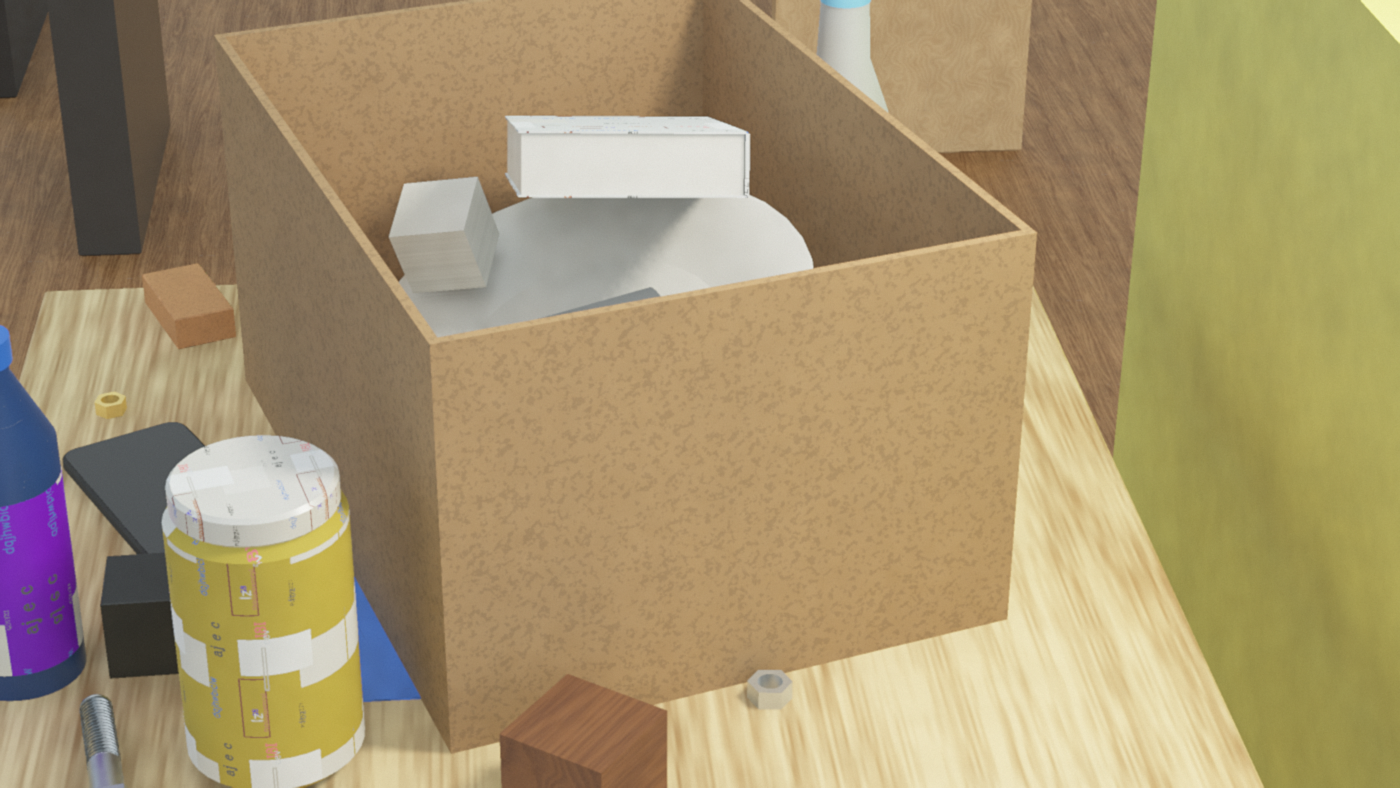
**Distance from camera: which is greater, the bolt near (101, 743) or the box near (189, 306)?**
box

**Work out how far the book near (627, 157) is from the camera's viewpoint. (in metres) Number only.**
1.30

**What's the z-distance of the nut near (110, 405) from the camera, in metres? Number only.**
1.49

